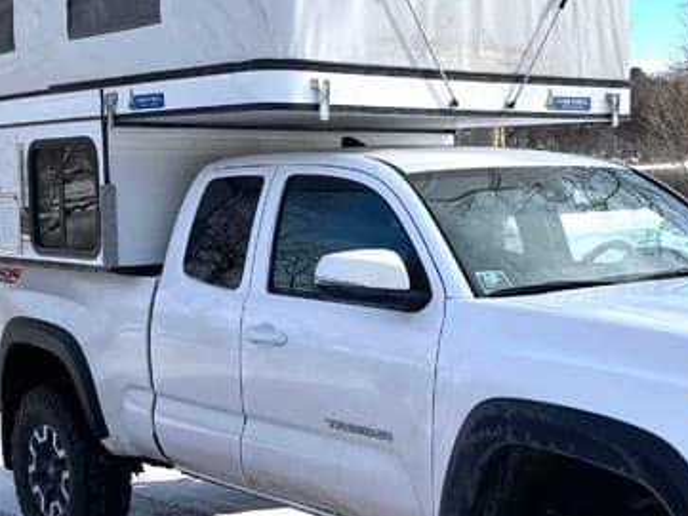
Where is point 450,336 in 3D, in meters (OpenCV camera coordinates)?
(0.33, 0.24, 3.63)

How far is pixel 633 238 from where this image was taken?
425 centimetres

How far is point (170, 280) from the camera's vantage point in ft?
16.6

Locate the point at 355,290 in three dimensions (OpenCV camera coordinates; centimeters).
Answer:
(4, 11, 382)

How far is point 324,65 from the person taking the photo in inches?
176

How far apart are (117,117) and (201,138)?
16.2 inches

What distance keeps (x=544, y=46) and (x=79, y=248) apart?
2295 mm

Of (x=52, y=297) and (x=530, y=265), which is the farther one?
(x=52, y=297)

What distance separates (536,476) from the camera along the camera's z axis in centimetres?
347

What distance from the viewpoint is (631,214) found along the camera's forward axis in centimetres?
441

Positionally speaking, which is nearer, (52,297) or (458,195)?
(458,195)

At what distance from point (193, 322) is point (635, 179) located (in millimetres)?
1897

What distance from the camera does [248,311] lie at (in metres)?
4.55

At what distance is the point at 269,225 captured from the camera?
15.2ft

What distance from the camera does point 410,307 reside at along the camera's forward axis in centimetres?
378

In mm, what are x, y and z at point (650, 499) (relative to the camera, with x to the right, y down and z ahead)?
(875, 691, 3286)

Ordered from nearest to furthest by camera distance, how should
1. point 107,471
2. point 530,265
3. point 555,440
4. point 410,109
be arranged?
point 555,440 < point 530,265 < point 410,109 < point 107,471

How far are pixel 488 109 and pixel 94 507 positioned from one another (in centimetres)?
258

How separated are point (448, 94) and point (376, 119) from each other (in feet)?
1.19

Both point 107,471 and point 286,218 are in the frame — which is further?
point 107,471

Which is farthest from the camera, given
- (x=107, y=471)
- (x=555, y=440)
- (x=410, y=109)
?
(x=107, y=471)

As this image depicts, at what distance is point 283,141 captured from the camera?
562 centimetres

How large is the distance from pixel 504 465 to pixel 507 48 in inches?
90.8
